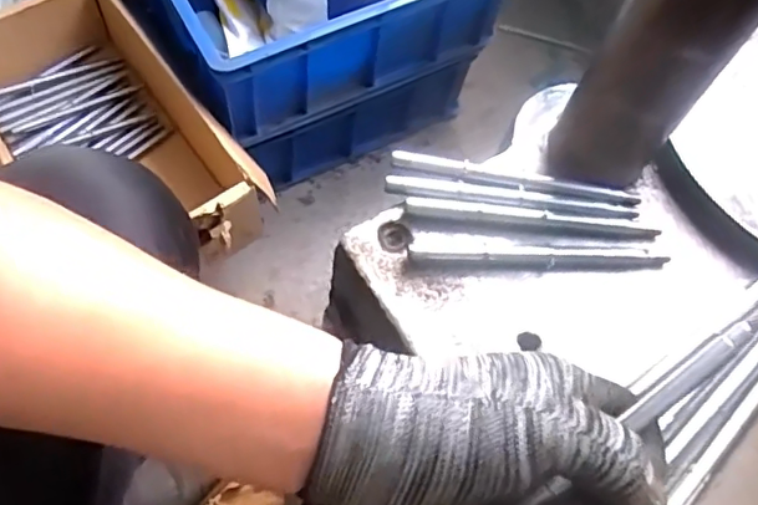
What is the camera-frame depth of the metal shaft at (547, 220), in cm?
44.2
